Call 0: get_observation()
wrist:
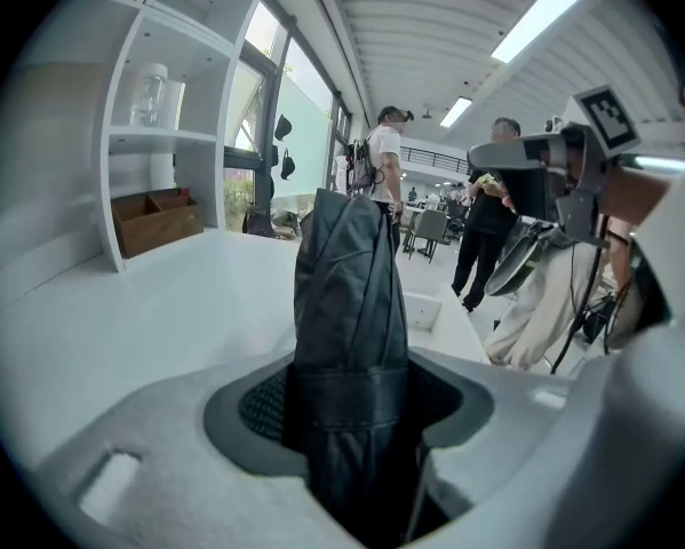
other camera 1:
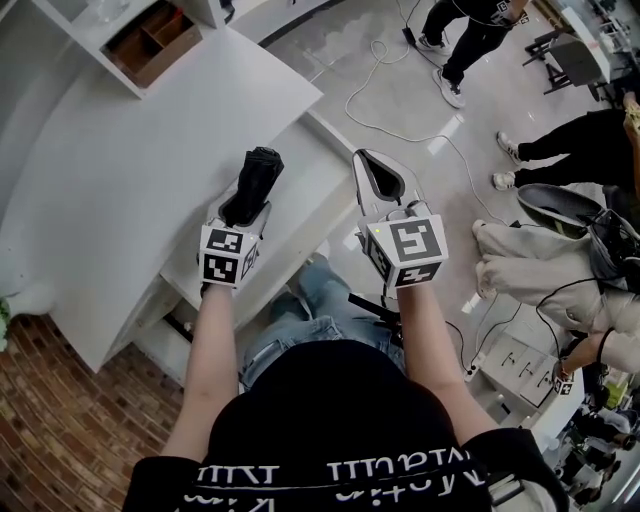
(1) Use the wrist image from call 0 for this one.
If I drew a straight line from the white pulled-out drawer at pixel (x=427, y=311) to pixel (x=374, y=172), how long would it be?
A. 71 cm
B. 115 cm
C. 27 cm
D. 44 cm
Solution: B
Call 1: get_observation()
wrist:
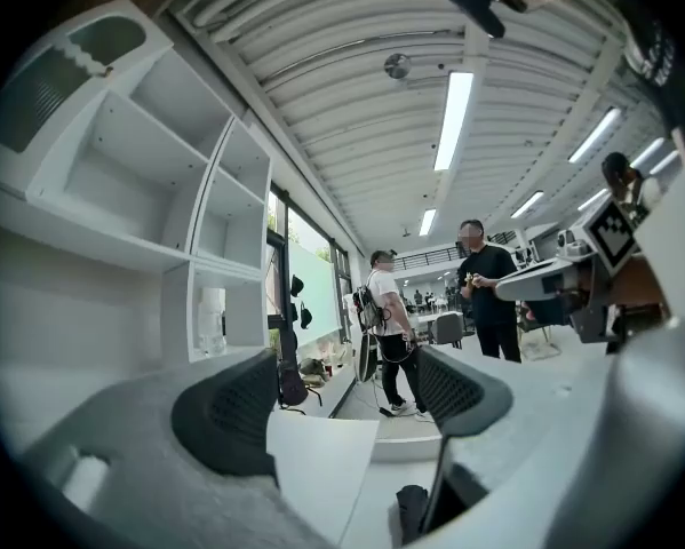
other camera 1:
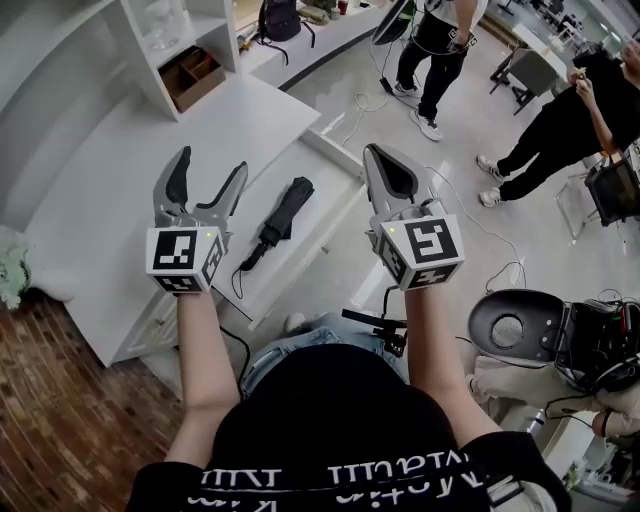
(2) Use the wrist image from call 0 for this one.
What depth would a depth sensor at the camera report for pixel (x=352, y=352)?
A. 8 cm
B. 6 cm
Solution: A
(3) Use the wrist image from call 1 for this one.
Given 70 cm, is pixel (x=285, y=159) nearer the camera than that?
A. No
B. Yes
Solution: A
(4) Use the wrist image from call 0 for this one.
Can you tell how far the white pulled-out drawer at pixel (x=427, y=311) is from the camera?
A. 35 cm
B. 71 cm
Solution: A
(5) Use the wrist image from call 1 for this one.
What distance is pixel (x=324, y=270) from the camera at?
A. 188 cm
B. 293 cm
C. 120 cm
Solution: B
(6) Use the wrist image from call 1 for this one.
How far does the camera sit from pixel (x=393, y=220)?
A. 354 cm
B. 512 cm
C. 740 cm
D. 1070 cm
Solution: A
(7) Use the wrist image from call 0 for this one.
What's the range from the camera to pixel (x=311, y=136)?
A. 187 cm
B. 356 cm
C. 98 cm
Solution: A
